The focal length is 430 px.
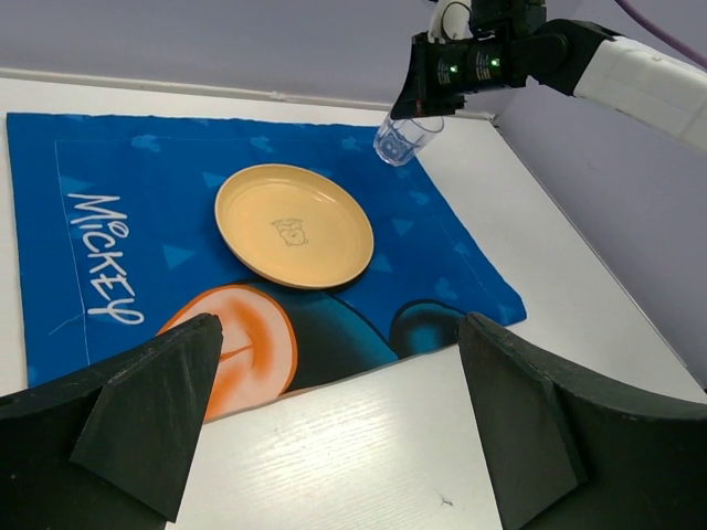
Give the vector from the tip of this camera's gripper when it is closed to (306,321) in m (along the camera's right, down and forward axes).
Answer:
(-0.049, 0.040, 0.329)

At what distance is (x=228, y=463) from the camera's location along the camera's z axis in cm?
36.8

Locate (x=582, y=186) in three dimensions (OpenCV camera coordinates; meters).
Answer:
(0.457, -0.172, 0.866)

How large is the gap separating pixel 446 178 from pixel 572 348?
1.131ft

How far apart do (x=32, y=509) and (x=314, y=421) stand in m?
0.37

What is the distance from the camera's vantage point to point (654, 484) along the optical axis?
0.186 feet

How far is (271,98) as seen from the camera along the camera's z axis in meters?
0.71

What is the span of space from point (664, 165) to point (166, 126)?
80.5 centimetres

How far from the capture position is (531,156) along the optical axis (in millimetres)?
957

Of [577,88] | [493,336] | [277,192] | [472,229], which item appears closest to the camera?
[493,336]

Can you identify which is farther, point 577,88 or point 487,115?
point 487,115

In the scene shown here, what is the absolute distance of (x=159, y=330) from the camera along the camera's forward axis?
1.353 feet

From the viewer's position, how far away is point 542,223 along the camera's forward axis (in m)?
0.79

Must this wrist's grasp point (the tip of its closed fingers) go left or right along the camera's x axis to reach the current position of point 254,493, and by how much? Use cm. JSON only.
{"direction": "left", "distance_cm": 8.0}

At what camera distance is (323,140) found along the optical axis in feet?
2.24

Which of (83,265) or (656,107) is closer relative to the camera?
(656,107)

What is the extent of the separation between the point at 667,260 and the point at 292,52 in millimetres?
732

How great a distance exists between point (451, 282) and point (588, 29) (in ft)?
1.07

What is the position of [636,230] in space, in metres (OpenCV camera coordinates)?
(0.516, -0.076, 0.788)

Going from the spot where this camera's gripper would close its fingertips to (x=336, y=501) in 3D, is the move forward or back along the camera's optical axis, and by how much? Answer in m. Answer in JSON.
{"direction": "forward", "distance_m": 0.233}

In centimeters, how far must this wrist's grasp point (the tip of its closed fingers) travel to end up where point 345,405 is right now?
31.4

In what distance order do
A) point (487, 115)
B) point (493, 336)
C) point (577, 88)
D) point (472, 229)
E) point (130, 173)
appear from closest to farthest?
1. point (493, 336)
2. point (577, 88)
3. point (130, 173)
4. point (472, 229)
5. point (487, 115)

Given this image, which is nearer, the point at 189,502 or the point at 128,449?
the point at 128,449

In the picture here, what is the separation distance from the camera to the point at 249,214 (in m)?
0.53

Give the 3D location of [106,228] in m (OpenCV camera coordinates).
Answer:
(-0.263, -0.046, 0.452)

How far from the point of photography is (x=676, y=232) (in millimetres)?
737

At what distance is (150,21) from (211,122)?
14.5cm
